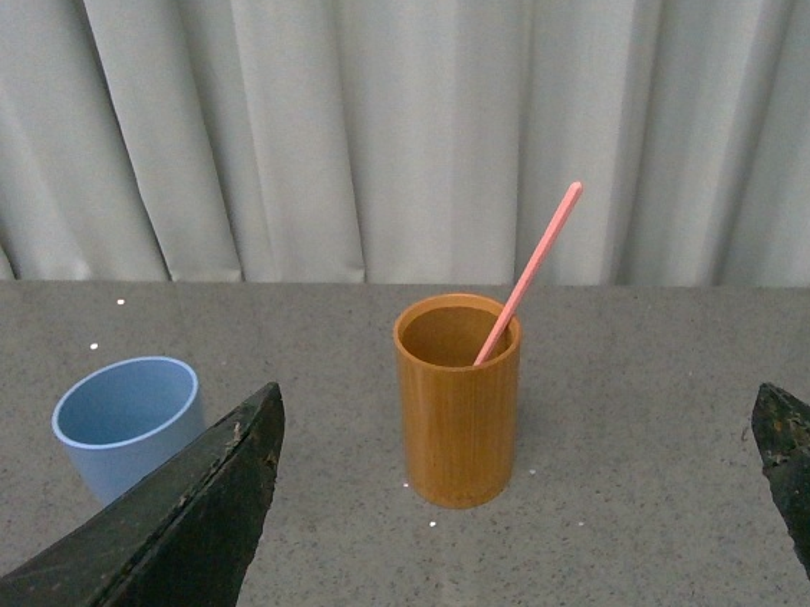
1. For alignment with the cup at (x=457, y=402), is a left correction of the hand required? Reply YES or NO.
YES.
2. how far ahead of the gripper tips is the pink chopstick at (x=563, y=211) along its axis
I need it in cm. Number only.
25.3
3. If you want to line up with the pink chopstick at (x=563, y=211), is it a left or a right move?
right
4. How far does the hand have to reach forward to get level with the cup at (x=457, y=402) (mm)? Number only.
185
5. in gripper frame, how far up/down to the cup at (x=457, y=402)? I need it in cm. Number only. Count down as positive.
17.5
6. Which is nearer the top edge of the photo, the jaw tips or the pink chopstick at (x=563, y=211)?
The pink chopstick at (x=563, y=211).
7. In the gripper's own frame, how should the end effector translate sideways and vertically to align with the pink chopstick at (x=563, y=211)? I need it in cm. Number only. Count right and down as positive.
[5.6, 7.8]
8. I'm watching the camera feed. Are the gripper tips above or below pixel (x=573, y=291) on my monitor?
Below.
